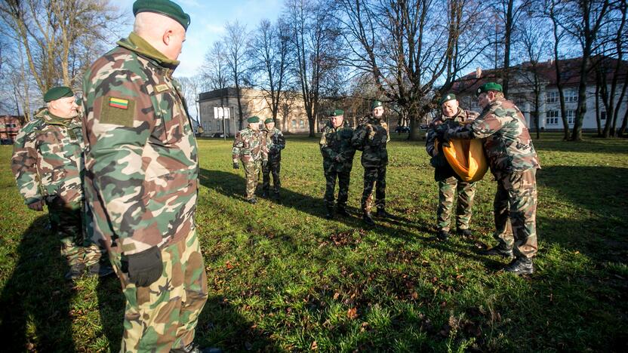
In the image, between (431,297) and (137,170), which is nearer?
(137,170)

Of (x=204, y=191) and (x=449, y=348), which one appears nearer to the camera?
(x=449, y=348)

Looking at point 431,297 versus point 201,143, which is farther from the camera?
point 201,143

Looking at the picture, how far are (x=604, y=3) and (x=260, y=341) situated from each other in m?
28.2

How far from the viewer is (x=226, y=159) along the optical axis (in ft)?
57.5

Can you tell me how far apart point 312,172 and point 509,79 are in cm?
2243

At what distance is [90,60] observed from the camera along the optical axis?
23.7 m

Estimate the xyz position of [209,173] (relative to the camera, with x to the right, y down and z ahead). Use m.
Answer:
(-4.40, -0.11, 12.66)

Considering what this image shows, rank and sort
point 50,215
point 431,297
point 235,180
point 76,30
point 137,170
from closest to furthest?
point 137,170 < point 431,297 < point 50,215 < point 235,180 < point 76,30

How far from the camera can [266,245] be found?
518cm

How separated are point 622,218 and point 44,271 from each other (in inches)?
397

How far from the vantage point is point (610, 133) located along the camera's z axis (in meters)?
28.8

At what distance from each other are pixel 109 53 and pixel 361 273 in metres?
3.60

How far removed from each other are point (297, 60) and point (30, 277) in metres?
40.4

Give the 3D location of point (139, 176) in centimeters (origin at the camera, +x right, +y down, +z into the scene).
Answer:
(-104, 0, 179)

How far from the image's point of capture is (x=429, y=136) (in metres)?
5.04

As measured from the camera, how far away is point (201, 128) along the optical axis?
10.1 ft

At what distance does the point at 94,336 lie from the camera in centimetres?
306

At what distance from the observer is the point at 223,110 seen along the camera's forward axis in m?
35.1

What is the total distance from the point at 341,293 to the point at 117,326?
2.47 meters

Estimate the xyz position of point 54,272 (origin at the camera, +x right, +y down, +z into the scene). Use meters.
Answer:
(-3.79, 1.41, 4.40)

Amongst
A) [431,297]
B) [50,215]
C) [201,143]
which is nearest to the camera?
[431,297]

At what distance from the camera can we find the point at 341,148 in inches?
263
